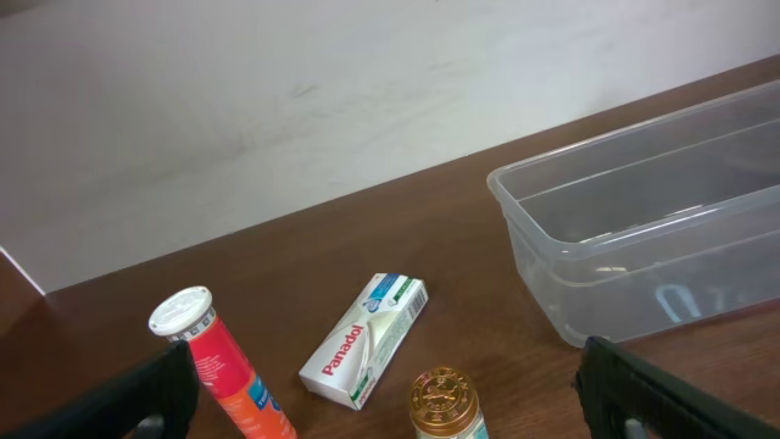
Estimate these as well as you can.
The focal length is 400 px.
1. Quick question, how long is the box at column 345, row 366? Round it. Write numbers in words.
Twelve centimetres.
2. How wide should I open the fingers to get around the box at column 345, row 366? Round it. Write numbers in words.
Five centimetres.
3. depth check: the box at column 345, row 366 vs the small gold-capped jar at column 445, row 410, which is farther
The box.
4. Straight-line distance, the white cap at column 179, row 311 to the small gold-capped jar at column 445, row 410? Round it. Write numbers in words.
Fifteen centimetres.
